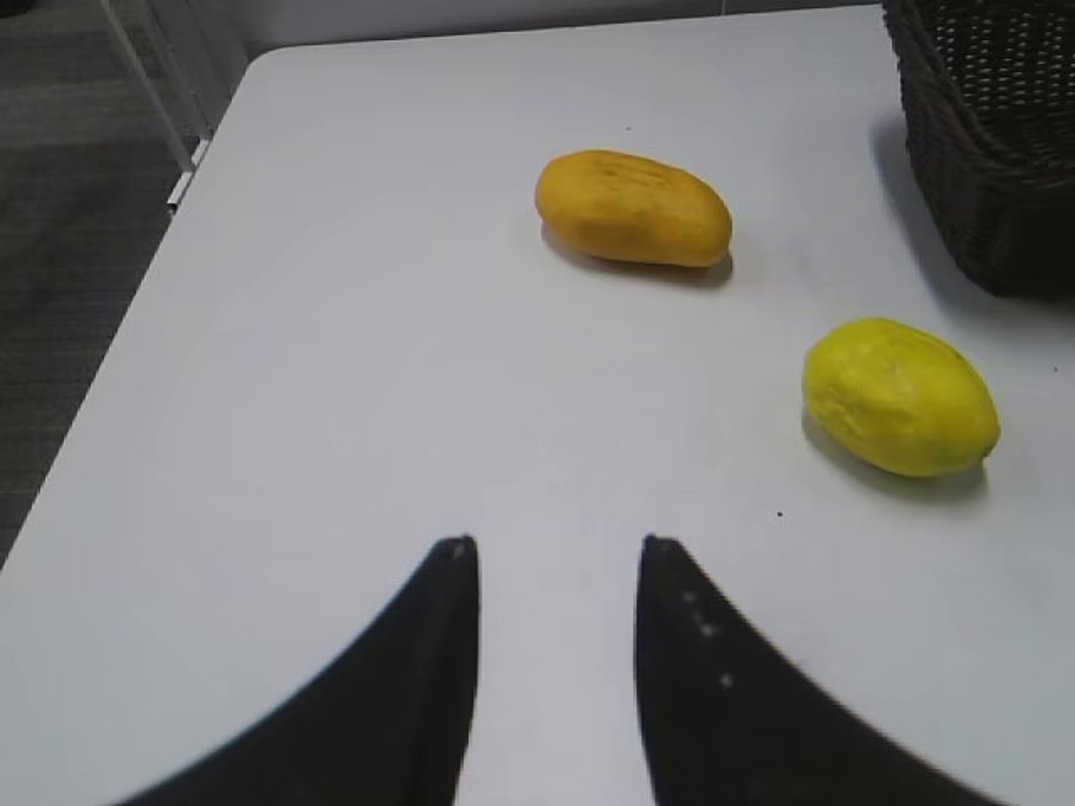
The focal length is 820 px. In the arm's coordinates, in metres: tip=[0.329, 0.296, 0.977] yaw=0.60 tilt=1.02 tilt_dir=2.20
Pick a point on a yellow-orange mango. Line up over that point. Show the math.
Yellow-orange mango: pixel (634, 209)
Where the gripper would land: below the picture
Offset right in the picture: about 0.036 m
Offset up in the picture: about 0.281 m
Picture right, in the arm's axes = (cos(yaw), sin(yaw)) = (cos(0.60), sin(0.60)) = (0.825, 0.565)
Picture up, in the arm's axes = (-sin(yaw), cos(yaw)) = (-0.565, 0.825)
Move = offset right * picture right + offset up * picture up = 0.036 * (0.825, 0.565) + 0.281 * (-0.565, 0.825) = (-0.129, 0.252) m
Goal = tip + move = (0.329, 0.296) + (-0.129, 0.252) = (0.200, 0.548) m
Distance to move = sqrt((-0.129)^2 + 0.252^2) = 0.283 m
Lined up before the move (within 0.02 m)? 0.283 >= 0.02, so no
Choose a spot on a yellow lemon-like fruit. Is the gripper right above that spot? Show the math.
Yellow lemon-like fruit: pixel (899, 398)
Where the gripper would land: below the picture
Offset right in the picture: about 0.132 m
Offset up in the picture: about 0.150 m
Picture right, in the arm's axes = (cos(yaw), sin(yaw)) = (cos(0.60), sin(0.60)) = (0.825, 0.565)
Picture up, in the arm's axes = (-sin(yaw), cos(yaw)) = (-0.565, 0.825)
Move = offset right * picture right + offset up * picture up = 0.132 * (0.825, 0.565) + 0.150 * (-0.565, 0.825) = (0.024, 0.198) m
Goal = tip + move = (0.329, 0.296) + (0.024, 0.198) = (0.353, 0.494) m
Distance to move = sqrt(0.024^2 + 0.198^2) = 0.199 m
Lined up (within 0.02 m)? 0.199 >= 0.02, so no
